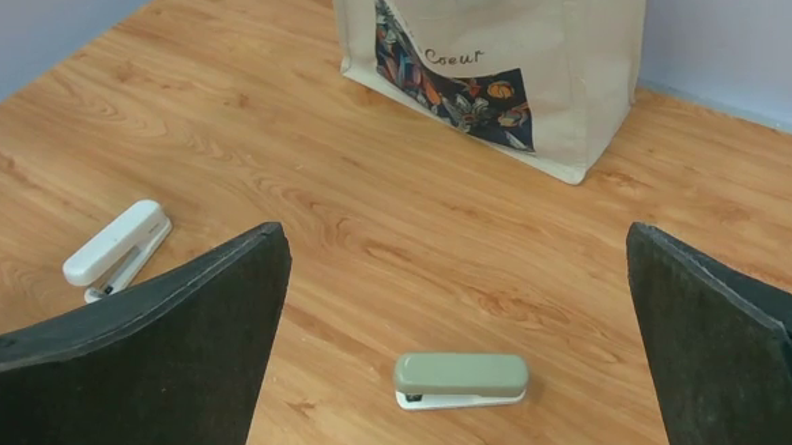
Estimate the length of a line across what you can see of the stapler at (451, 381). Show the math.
Physical span ≈ 10.3 cm
Edge pixels: (393, 381), (528, 381)
Apparent span = 528 - 393 = 135 px
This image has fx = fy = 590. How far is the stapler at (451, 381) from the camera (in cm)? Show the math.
Depth = focal length · physical span / apparent span = 590 · 10.3 / 135 = 45.0 cm
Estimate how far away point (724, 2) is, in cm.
60.7
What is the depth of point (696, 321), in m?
0.10
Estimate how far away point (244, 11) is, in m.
0.85
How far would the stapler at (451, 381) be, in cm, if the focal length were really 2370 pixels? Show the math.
Depth = focal length · physical span / apparent span = 2370 · 10.3 / 135 = 180.8 cm
